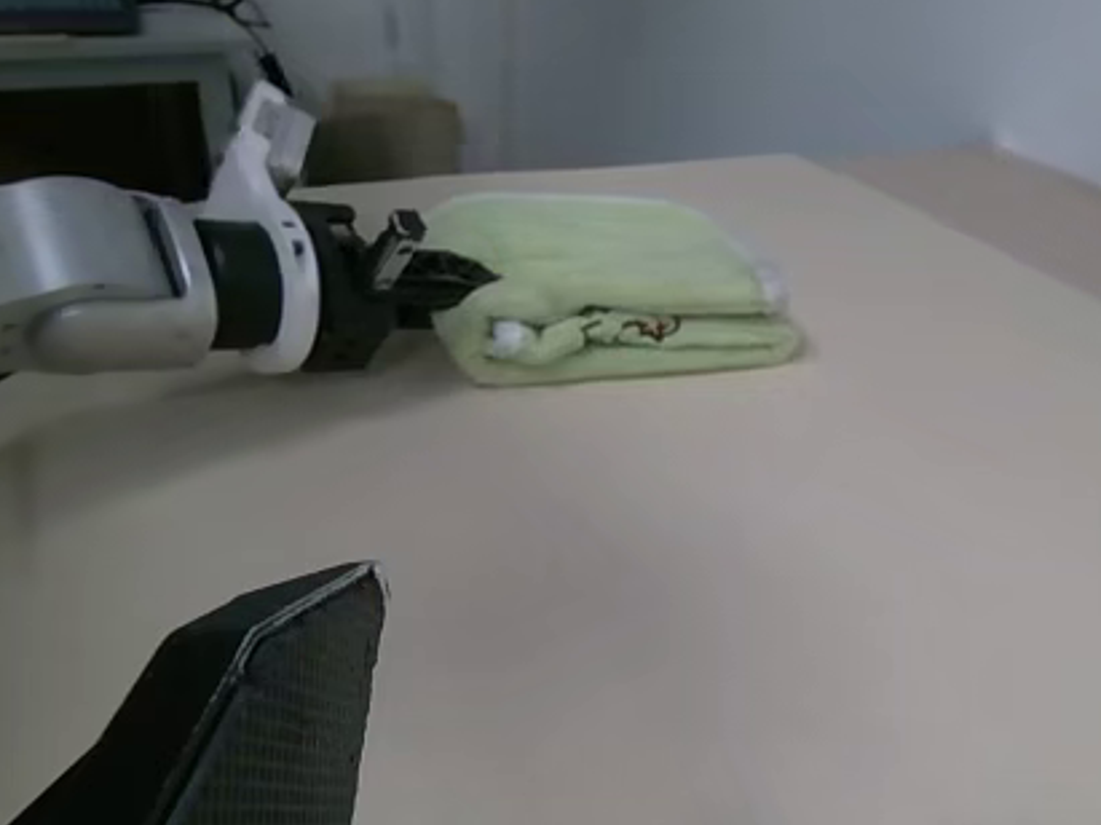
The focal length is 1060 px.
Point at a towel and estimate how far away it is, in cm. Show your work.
Pixel: (620, 287)
Edge pixels: (478, 289), (783, 289)
Span in the image = 783 - 478 = 305 px
Physical span ≈ 13.9 cm
Depth = focal length × physical span / span in the image = 1060 × 13.9 / 305 = 48.3 cm
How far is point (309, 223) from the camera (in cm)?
39.5
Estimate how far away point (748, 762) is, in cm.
27.4
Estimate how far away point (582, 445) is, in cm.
42.1
